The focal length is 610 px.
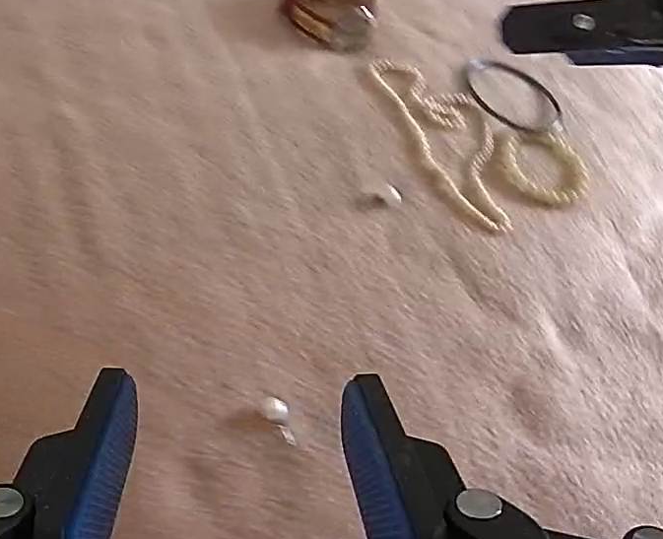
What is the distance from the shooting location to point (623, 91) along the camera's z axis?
1.381ft

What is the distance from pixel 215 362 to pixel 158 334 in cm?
2.4

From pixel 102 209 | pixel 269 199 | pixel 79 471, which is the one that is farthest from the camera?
pixel 269 199

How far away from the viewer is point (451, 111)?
336mm

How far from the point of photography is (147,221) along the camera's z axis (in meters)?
0.25

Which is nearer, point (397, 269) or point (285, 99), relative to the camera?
point (397, 269)

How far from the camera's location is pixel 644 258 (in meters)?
0.33

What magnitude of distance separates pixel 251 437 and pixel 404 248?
0.11 metres

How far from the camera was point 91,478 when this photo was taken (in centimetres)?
8.1

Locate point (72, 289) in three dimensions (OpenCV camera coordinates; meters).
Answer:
(-0.100, 0.008, 0.221)

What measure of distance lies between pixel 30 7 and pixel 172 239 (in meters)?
0.18

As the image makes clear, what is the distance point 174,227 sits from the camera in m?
0.25

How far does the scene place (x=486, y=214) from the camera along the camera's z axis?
305 mm

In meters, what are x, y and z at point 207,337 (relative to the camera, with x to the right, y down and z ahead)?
(-0.047, 0.026, 0.228)

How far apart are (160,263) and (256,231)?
1.78 inches

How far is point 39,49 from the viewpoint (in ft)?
0.92

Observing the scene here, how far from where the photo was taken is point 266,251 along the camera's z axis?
0.840ft

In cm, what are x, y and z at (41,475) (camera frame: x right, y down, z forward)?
(-4.2, 3.2, 8.0)

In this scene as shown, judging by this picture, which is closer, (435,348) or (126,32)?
(435,348)

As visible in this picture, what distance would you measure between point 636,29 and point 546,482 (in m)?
0.18

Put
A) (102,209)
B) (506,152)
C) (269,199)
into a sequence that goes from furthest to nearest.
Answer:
(506,152)
(269,199)
(102,209)

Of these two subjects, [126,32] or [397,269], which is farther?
[126,32]

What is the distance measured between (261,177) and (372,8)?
0.15 metres
